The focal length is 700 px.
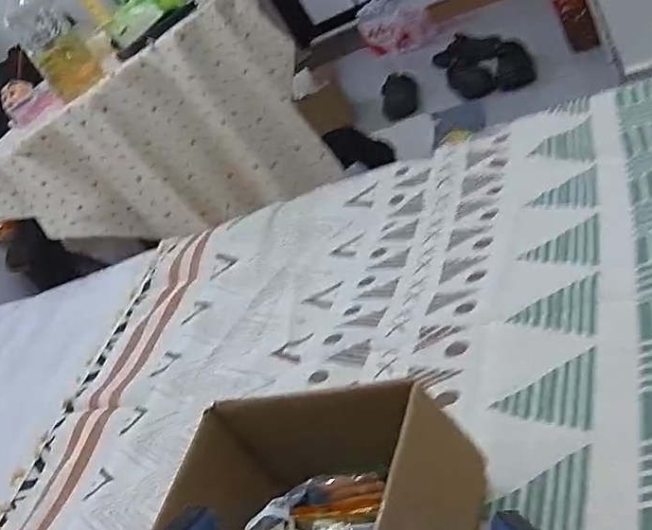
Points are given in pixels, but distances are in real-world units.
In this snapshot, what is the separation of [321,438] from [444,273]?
0.24m

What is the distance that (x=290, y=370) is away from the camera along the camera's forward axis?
58.2 cm

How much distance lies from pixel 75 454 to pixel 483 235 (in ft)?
1.49

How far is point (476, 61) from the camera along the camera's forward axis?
6.574ft

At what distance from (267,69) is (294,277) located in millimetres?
536

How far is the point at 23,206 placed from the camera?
107.5 cm

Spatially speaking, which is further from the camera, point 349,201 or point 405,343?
point 349,201

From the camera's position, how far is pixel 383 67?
2.55 metres

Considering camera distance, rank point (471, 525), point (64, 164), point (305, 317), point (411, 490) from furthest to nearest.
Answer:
point (64, 164)
point (305, 317)
point (471, 525)
point (411, 490)

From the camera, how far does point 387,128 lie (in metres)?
2.11

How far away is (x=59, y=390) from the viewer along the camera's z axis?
0.81m

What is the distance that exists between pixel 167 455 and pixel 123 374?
0.643 ft

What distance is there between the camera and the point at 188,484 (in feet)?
1.25

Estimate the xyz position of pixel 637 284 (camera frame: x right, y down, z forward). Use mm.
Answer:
(212, 9, 450)

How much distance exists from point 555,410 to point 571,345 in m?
0.06

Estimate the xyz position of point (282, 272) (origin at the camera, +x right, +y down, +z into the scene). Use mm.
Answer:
(-46, 7, 752)

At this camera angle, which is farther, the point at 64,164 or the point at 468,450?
the point at 64,164

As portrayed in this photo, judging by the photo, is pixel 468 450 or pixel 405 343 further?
pixel 405 343

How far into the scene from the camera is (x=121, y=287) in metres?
0.95

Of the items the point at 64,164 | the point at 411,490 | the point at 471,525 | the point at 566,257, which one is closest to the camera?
the point at 411,490

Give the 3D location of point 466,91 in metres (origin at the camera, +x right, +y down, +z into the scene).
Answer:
(0.396, -0.504, 1.965)

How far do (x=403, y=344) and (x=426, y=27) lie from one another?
2.25 m

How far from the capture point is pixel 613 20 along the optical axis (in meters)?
1.50
